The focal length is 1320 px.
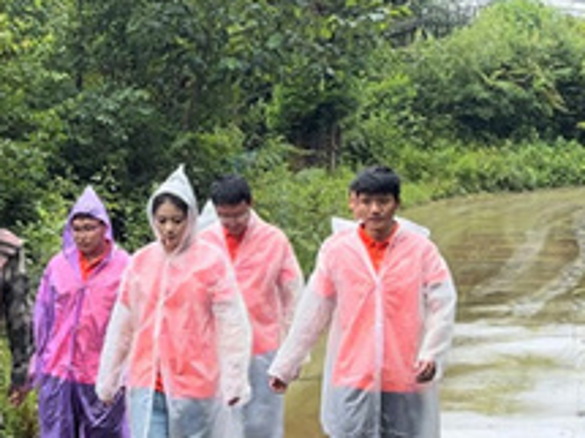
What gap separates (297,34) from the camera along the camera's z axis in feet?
41.1

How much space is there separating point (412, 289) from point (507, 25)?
35338mm

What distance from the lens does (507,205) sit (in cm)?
2791

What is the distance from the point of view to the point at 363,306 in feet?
17.8

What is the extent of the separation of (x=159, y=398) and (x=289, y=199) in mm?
10164

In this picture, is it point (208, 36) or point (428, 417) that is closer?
point (428, 417)

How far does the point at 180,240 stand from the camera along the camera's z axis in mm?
5386

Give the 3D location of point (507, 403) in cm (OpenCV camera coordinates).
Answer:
(139, 121, 885)

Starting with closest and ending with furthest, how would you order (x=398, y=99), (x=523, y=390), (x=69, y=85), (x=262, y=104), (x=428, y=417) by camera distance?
(x=428, y=417)
(x=523, y=390)
(x=69, y=85)
(x=262, y=104)
(x=398, y=99)

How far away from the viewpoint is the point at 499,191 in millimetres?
32436

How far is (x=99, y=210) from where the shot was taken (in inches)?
236

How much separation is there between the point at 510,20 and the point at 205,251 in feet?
121

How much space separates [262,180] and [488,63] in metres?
22.8

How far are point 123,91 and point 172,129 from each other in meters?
0.91

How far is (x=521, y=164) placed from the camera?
34.5 m

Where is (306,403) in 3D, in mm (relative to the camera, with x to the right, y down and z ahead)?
(93, 1263, 9055)

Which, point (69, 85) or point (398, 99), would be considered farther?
point (398, 99)

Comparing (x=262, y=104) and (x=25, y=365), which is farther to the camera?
(x=262, y=104)

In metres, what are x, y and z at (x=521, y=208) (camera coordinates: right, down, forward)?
(4.45, -0.19, 27.01)

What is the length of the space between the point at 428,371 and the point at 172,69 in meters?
8.00

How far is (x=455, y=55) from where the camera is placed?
36669 mm

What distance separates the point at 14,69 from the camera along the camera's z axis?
1055 cm

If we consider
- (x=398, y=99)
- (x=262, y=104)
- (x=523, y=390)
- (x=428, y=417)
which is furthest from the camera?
(x=398, y=99)
